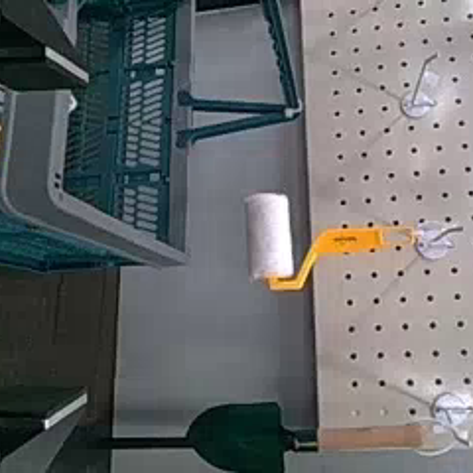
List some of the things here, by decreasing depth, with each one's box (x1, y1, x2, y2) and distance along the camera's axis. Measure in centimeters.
metal pegboard hook: [400, 53, 439, 118]; 50.9 cm
metal pegboard hook: [416, 221, 463, 260]; 46.0 cm
yellow paint roller: [246, 193, 420, 292]; 39.5 cm

